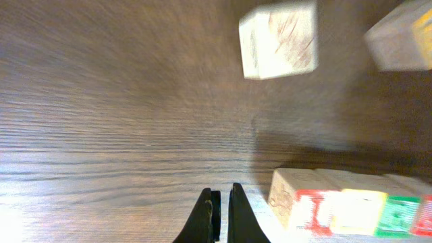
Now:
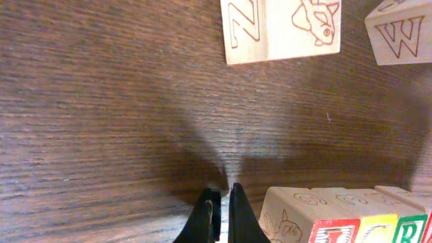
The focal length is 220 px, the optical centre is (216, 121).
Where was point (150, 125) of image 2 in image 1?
[194, 116]
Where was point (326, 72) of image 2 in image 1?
[327, 78]
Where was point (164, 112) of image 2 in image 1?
[203, 108]
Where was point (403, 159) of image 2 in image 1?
[419, 153]
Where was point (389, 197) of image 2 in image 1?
[392, 183]
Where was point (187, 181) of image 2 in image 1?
[217, 153]
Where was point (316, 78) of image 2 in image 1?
[318, 83]
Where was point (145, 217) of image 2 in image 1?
[191, 172]
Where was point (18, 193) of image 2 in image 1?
[127, 150]
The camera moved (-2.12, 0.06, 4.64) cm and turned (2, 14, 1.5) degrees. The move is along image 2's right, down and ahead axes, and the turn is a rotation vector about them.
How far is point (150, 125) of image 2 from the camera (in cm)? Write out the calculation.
Match in image 1: (194, 116)
Lens distortion: small
Without the rotation = (194, 116) rotated by (-2, -14, -1.5) degrees = (137, 125)
Parallax in x = 137 - 150 = -13 px
Pixels from centre = 137 - 216 = -79 px
Depth = (focal length * move right - pixels from centre * move ahead) / parallax = (220 * (-2.12) - (-79) * 4.64) / (-13) = (-466.4 - (-366.56)) / (-13) = -99.84 / (-13) = 7.7 cm
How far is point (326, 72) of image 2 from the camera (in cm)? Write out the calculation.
Match in image 1: (327, 78)
Lens distortion: small
Without the rotation = (327, 78) rotated by (-2, -14, -1.5) degrees = (265, 87)
Parallax in x = 265 - 326 = -61 px
Pixels from centre = 265 - 216 = 49 px
Depth = (focal length * move right - pixels from centre * move ahead) / parallax = (220 * (-2.12) - 49 * 4.64) / (-61) = (-466.4 - 227.36) / (-61) = -693.76 / (-61) = 11.4 cm
